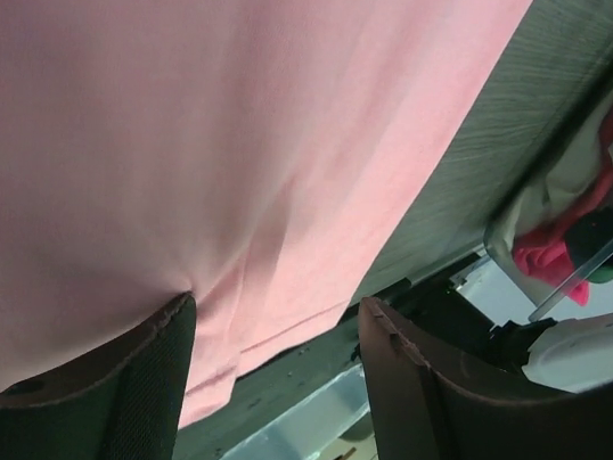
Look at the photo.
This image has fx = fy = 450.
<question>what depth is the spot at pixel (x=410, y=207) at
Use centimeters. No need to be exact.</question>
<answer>Around 24 centimeters.</answer>
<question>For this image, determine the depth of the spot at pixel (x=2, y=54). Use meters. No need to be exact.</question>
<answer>That's 0.06 meters.</answer>
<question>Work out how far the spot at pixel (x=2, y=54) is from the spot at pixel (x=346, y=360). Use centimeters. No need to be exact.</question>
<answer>Best guess: 36 centimeters.</answer>
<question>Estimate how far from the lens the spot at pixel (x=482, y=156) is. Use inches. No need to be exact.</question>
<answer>Maybe 11 inches.</answer>
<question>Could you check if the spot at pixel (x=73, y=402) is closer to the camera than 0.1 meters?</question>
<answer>yes</answer>
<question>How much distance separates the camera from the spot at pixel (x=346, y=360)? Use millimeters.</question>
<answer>Approximately 385 millimeters.</answer>
